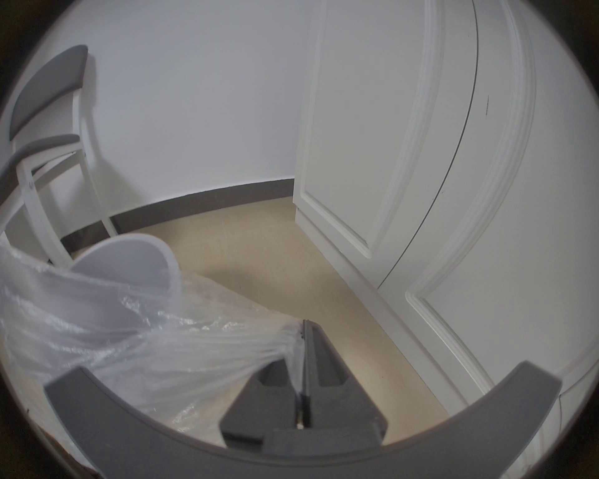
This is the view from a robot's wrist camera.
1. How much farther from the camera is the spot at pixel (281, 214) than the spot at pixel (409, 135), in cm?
48.7
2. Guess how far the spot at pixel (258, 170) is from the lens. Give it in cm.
63.2
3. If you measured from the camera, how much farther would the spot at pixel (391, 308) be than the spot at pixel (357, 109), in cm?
4.8
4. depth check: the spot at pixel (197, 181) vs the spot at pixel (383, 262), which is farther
spot at pixel (197, 181)
